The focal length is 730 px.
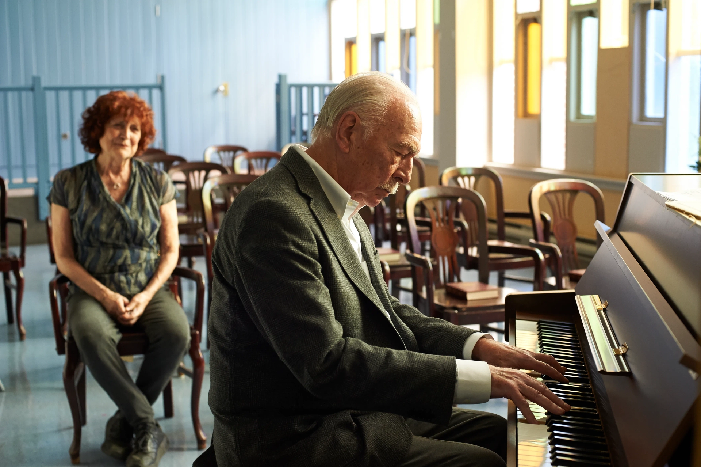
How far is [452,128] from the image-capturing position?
7262 millimetres

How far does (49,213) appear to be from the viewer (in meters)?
3.64

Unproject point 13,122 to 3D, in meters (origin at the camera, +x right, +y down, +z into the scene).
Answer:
(-4.31, -1.41, 9.29)

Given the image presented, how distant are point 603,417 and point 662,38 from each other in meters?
4.45

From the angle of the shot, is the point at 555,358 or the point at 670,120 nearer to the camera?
the point at 555,358

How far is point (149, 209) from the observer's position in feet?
9.79

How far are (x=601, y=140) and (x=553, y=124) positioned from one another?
784 mm

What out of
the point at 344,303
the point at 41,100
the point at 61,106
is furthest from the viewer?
the point at 61,106

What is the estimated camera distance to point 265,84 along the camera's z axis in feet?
35.7

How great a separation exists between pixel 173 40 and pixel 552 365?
9.57 m

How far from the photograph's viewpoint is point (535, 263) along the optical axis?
3686 millimetres

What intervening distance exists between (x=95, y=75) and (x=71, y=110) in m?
2.40

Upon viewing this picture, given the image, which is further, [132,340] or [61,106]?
[61,106]

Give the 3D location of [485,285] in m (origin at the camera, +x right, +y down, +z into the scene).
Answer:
(0.64, 0.25, 3.43)

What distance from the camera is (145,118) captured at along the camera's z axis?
3068mm

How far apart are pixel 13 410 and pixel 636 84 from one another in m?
4.54

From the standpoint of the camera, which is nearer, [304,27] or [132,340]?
[132,340]

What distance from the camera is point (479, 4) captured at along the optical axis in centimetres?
706

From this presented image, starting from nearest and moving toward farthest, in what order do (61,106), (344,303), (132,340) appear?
(344,303) < (132,340) < (61,106)

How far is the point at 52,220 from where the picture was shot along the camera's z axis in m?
2.83

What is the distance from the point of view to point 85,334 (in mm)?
2631

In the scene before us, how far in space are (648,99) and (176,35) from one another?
276 inches

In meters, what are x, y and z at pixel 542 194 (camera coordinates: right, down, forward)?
(1.10, -0.22, 4.15)
